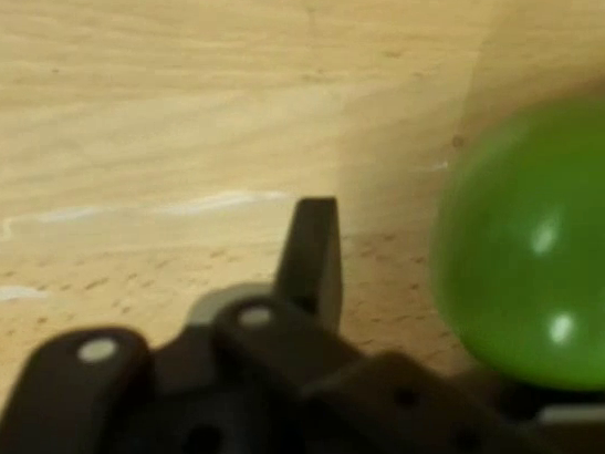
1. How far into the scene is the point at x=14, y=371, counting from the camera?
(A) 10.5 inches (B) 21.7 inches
A
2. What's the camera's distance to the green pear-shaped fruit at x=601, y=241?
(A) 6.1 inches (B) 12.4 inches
A
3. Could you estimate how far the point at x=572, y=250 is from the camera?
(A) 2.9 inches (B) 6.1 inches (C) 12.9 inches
B
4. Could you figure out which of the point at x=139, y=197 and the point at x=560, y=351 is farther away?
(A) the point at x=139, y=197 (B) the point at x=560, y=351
A
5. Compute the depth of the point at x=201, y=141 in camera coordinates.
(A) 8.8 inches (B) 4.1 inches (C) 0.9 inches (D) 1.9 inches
A
